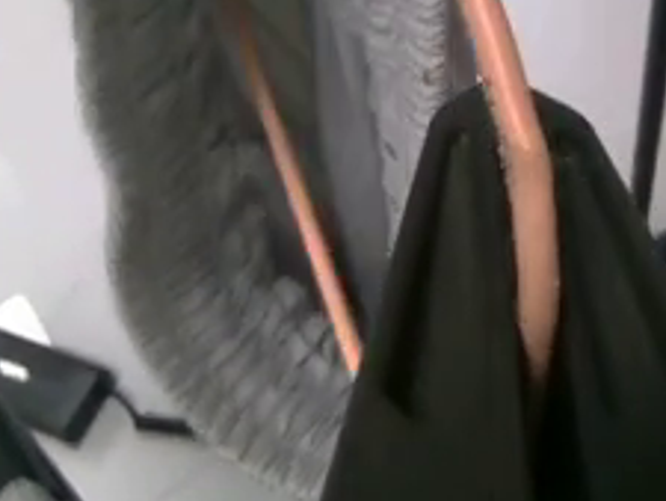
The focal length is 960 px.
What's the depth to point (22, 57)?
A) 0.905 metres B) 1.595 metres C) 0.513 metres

B

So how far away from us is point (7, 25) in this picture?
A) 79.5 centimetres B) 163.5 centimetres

B

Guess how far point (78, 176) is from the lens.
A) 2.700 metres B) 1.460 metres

B

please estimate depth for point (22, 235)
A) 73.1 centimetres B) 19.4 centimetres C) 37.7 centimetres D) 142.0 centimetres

D

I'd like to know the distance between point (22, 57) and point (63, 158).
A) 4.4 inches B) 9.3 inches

B

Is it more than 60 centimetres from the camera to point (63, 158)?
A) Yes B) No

A

